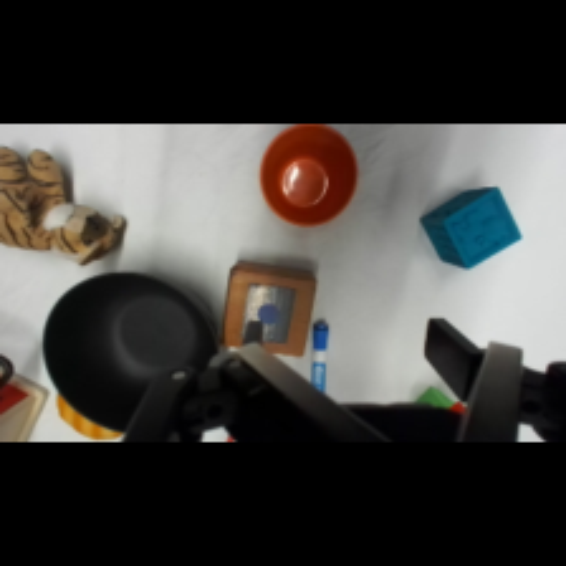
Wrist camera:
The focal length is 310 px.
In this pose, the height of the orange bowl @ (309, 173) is 2.9 inches.
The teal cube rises 2.1 inches from the work surface.
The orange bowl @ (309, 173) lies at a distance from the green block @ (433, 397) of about 11.7 inches.
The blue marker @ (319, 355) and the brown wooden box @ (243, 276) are 5.0 inches apart.
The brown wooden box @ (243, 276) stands 1.5 inches high.
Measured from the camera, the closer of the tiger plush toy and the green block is the tiger plush toy.
